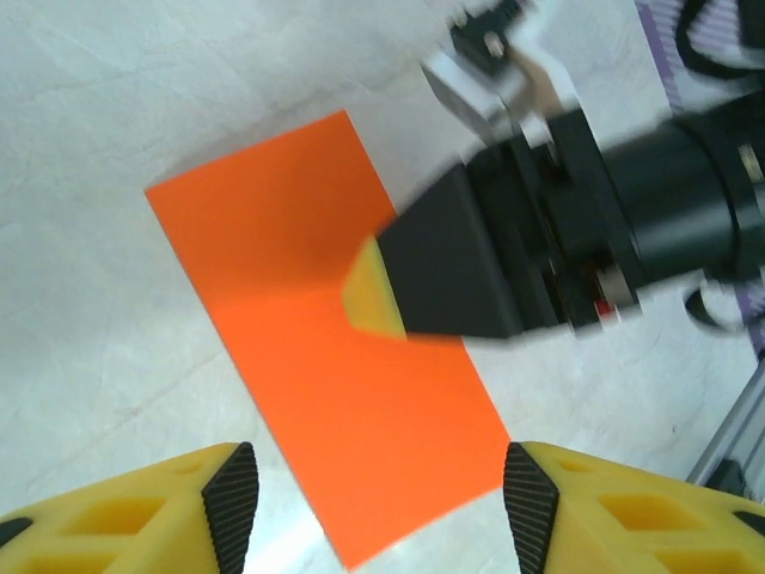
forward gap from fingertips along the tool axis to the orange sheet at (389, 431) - 4.5 inches
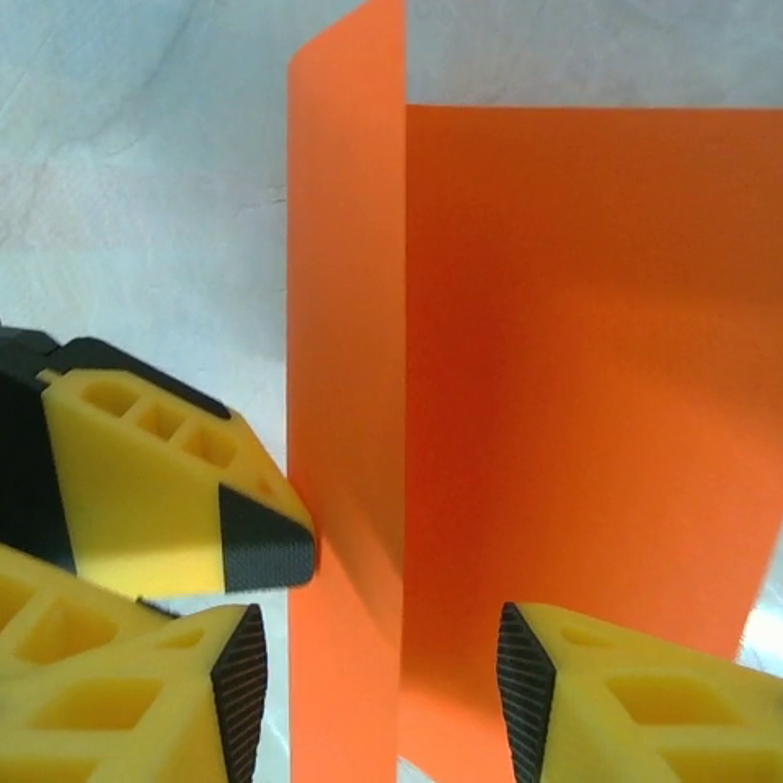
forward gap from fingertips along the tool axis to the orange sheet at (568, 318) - 2.4 inches
